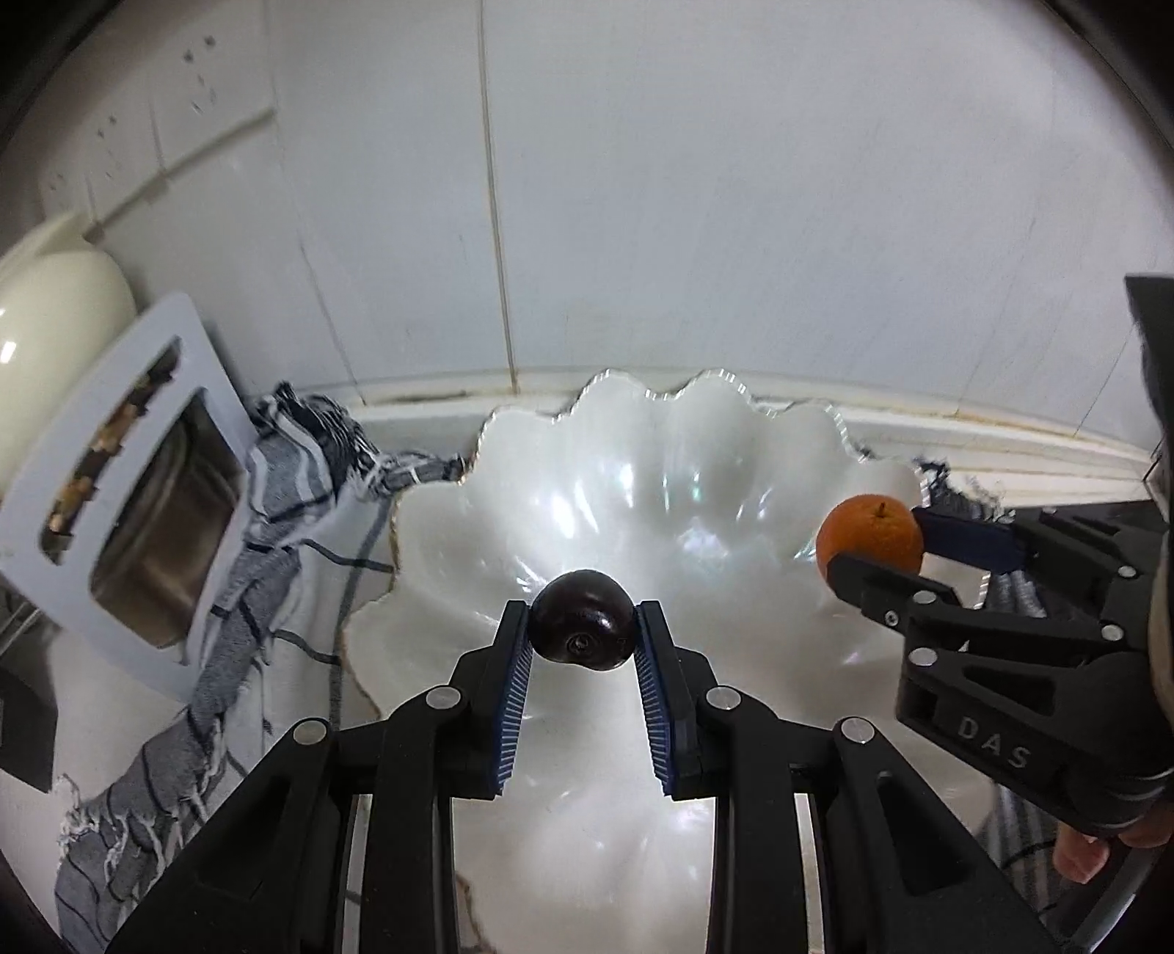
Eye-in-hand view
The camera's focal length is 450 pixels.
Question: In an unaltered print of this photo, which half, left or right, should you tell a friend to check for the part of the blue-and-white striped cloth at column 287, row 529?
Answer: left

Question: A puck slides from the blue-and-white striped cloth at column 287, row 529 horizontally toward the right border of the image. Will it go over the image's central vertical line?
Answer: yes

